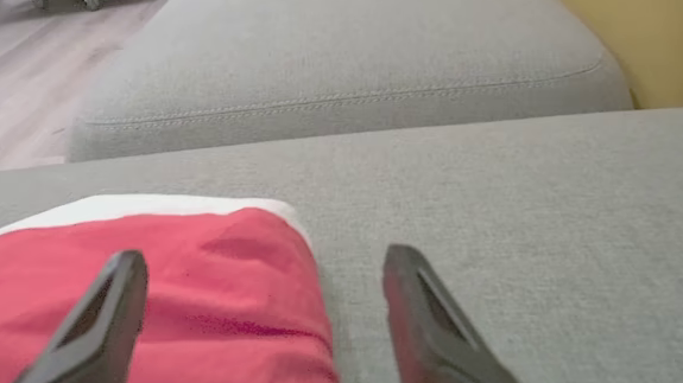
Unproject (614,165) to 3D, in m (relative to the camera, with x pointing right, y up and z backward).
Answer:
(0.142, 0.013, -0.330)

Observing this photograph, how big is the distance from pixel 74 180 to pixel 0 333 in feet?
0.735

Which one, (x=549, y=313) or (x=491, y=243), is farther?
(x=491, y=243)

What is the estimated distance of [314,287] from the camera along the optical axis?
0.659 ft

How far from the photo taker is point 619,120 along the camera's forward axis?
397 mm

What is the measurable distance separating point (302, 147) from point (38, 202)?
169 millimetres

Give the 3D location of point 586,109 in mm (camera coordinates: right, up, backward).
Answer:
(216, 73, -563)

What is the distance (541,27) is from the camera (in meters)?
0.616

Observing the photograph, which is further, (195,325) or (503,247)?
(503,247)

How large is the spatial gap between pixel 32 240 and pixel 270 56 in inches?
16.55

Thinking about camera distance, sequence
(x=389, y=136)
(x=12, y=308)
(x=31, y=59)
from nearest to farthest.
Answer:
1. (x=12, y=308)
2. (x=389, y=136)
3. (x=31, y=59)

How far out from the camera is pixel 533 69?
558mm

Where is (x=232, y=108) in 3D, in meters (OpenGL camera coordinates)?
(-0.105, 0.080, -0.555)

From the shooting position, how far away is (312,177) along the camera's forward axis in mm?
336

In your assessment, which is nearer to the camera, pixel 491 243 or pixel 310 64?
pixel 491 243

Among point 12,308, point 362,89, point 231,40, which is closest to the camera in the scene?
point 12,308

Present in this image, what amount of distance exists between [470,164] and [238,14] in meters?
0.459

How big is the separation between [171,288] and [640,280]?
0.181 metres

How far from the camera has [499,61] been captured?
56.2 cm

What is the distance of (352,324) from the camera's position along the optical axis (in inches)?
8.88

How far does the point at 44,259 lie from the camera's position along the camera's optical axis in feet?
0.649

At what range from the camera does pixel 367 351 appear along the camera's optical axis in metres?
0.213

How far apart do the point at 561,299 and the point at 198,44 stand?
51.5 cm
